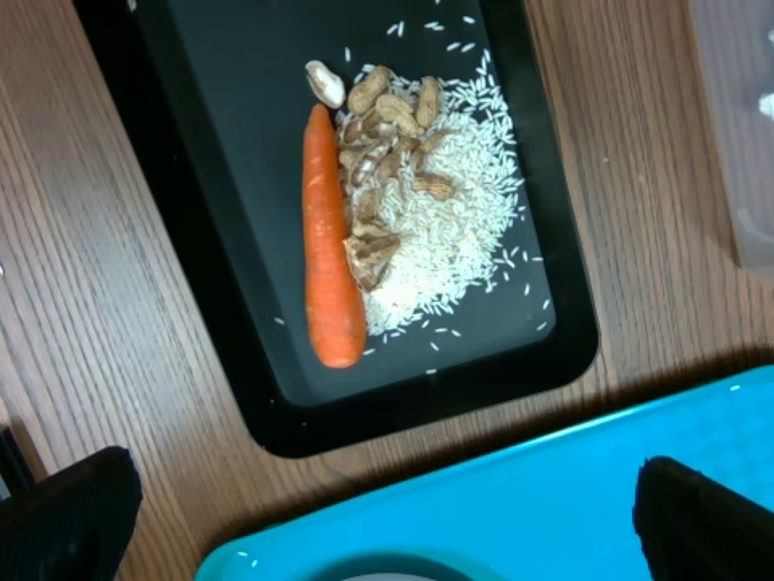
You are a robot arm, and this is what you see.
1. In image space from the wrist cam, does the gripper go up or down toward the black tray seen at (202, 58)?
up
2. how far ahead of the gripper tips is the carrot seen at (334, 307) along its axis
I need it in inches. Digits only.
6.5
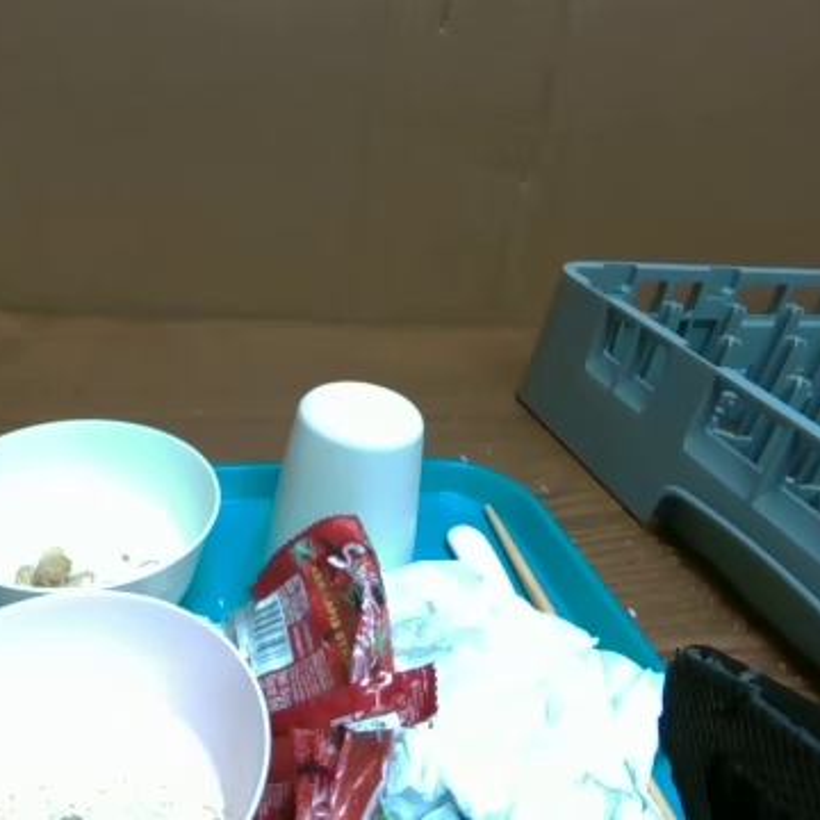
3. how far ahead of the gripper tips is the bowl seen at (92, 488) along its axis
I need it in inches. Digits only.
9.3
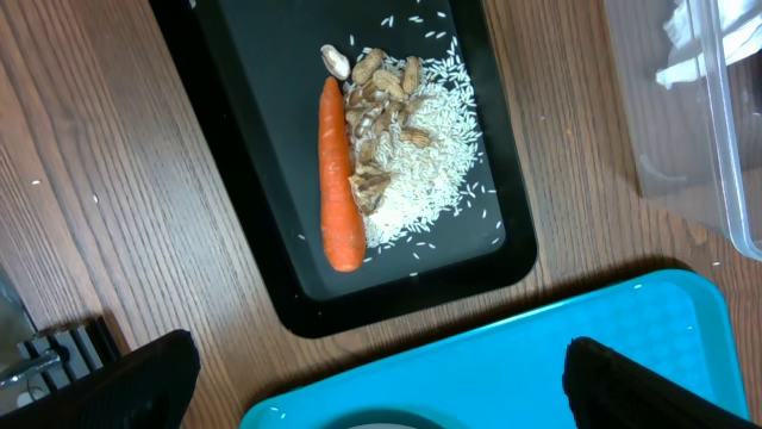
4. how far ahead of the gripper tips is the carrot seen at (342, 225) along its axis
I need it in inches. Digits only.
6.6
